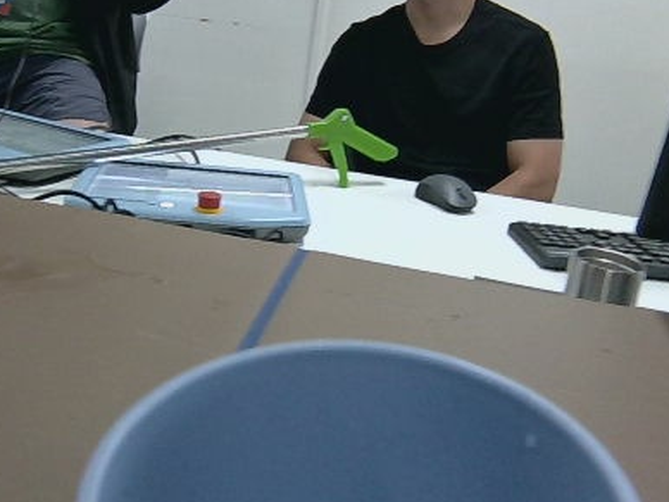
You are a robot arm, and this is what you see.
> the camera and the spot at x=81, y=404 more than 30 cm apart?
yes
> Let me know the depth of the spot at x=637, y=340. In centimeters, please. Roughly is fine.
Looks like 58 cm.
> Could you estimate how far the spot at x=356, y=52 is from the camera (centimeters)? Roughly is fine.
Depth: 162 cm.
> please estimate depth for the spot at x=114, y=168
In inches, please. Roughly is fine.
Around 42 in.
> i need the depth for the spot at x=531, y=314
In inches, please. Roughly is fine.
That's 23 in.
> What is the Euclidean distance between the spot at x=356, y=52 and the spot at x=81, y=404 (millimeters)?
Roughly 1325 mm in a straight line.
